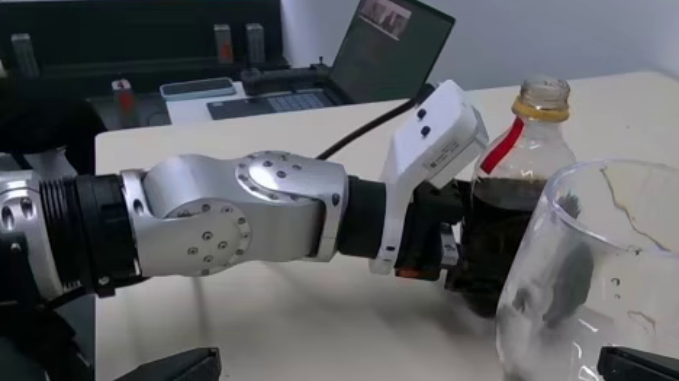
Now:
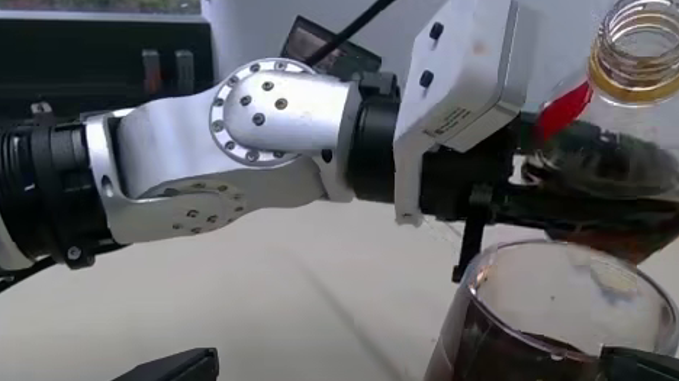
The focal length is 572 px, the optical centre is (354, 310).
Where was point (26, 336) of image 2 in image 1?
hidden
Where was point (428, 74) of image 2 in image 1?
moved
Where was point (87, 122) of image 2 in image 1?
moved
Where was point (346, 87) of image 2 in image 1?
moved
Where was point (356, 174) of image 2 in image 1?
moved
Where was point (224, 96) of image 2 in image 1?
moved
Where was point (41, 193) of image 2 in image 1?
moved
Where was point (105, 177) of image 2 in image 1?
moved
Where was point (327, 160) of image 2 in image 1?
moved
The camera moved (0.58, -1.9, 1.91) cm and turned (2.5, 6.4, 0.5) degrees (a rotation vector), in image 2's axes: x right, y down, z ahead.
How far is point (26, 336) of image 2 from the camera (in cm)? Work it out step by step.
Match in image 1: hidden, so can't triangulate
Depth ~ 38.4 cm
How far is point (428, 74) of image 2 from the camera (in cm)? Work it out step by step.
Match in image 1: it moved, so can't triangulate
Depth ~ 19.6 cm
